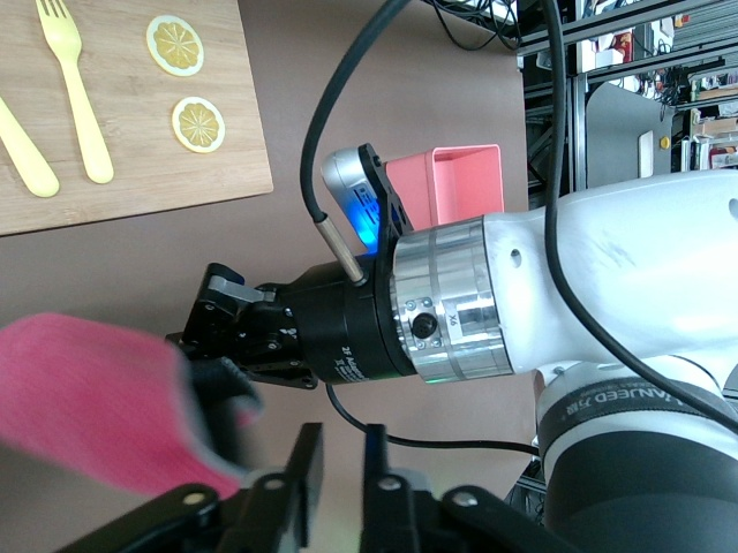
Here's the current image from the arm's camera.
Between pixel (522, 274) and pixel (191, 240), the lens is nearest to pixel (522, 274).
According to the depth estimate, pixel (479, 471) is 110 centimeters from the camera.
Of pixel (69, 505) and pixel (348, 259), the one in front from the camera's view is pixel (348, 259).
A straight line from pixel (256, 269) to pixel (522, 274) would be 40 centimeters long.
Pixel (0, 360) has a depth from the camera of 23 centimeters.
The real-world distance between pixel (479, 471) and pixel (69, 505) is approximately 91 centimeters.
